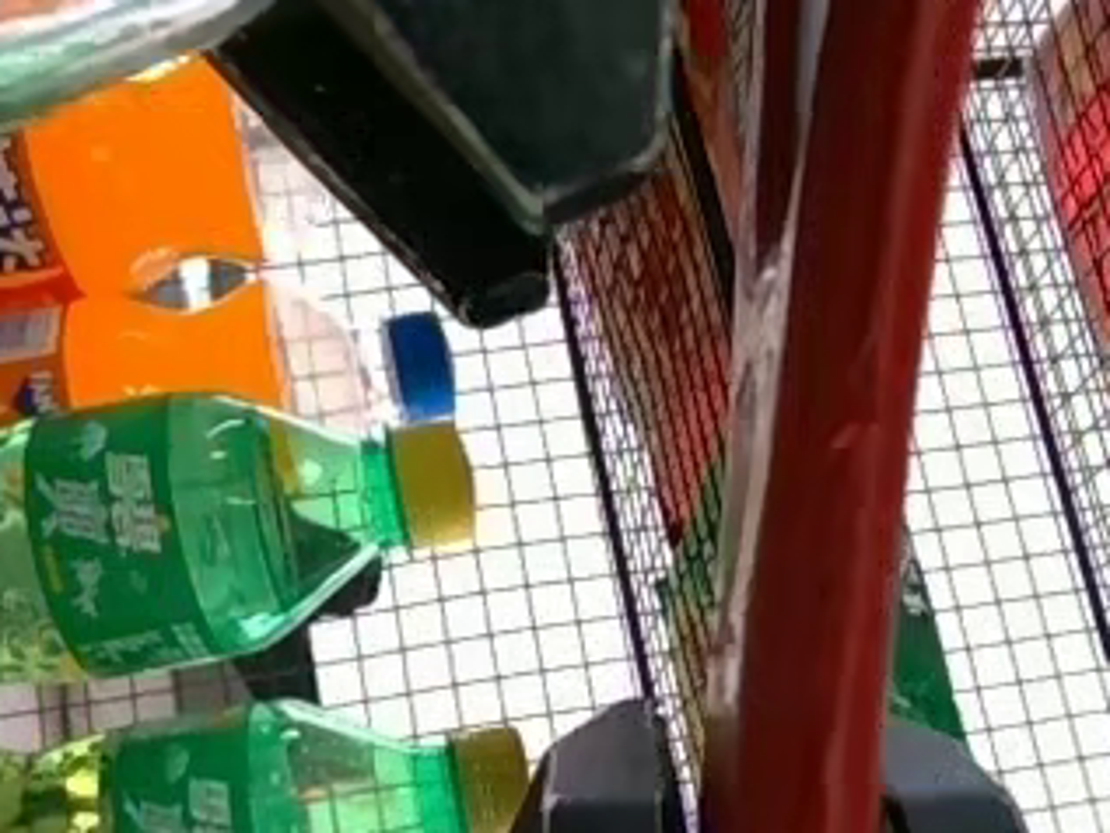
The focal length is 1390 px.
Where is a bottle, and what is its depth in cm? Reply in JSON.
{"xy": [159, 530], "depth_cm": 28.9}
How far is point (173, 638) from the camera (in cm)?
29.8
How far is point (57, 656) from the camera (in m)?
0.29
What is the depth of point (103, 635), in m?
0.29
